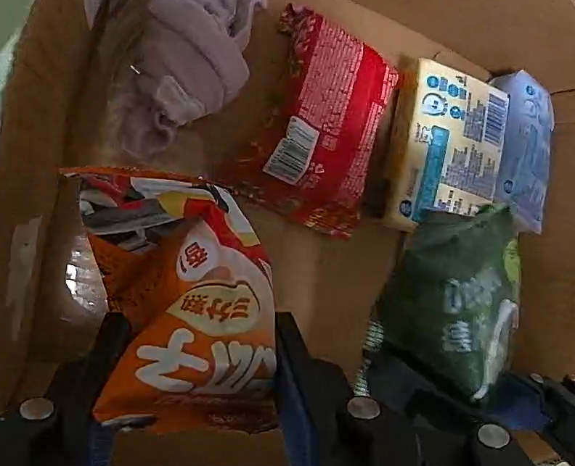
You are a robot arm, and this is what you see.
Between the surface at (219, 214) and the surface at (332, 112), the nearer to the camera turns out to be the surface at (219, 214).
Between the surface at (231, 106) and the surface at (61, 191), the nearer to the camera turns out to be the surface at (61, 191).
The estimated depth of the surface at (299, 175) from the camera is 20.6 cm.
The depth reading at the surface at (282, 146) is 19.9 cm.
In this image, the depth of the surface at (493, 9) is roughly 21.1 cm.
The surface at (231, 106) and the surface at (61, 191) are 9.4 cm apart.
